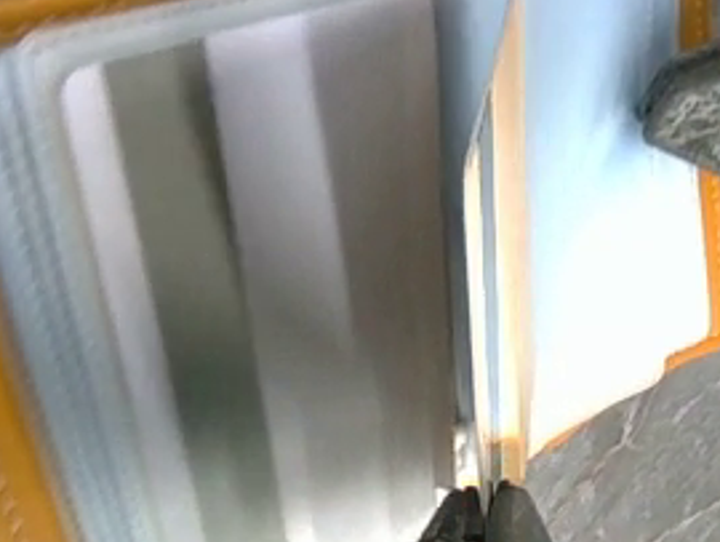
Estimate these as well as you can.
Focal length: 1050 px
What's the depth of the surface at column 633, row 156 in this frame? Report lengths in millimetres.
It's about 193 mm away.
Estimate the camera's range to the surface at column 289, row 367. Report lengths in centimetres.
Approximately 14.8 cm.
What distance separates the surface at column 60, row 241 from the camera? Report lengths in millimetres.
The surface at column 60, row 241 sits about 120 mm away.
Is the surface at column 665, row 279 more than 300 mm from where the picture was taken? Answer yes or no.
No.
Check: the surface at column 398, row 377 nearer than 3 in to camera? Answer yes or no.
No.
